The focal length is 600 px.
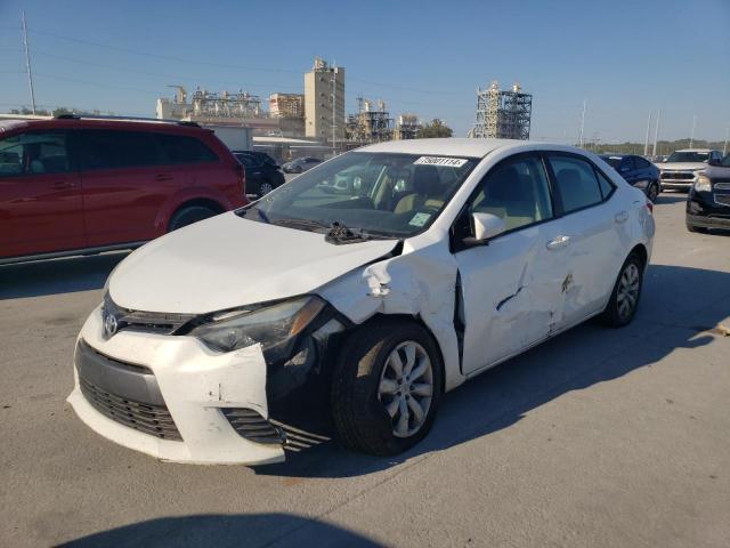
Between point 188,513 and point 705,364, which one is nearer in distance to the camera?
point 188,513

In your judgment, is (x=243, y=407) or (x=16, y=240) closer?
(x=243, y=407)

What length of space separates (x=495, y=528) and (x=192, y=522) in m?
1.31

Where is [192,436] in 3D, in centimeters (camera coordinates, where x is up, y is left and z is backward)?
(-72, 76, -266)

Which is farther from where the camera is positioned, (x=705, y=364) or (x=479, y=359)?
(x=705, y=364)

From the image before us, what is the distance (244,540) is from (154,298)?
3.85 feet

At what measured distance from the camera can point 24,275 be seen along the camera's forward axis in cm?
748

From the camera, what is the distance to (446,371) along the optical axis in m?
3.38

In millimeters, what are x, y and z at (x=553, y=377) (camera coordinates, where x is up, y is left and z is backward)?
(-727, -1329, -4250)

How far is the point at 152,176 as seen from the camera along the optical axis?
738 centimetres

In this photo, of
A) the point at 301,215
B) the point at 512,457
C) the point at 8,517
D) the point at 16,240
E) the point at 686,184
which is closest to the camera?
the point at 8,517

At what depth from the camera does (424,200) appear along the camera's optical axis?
12.1 feet

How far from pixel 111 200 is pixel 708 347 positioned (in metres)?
6.35

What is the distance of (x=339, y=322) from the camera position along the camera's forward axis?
2.84 metres

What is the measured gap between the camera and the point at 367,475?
9.76 feet

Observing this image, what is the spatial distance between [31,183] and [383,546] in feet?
19.3

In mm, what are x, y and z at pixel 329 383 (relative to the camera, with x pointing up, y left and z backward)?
(-519, 171, -2879)

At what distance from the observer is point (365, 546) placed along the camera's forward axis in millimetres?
2482

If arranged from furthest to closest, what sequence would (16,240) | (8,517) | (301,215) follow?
(16,240) → (301,215) → (8,517)

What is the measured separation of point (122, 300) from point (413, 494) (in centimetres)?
169

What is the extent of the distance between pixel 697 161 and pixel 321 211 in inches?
870

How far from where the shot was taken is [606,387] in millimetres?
4117

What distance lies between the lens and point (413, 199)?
3.76 m
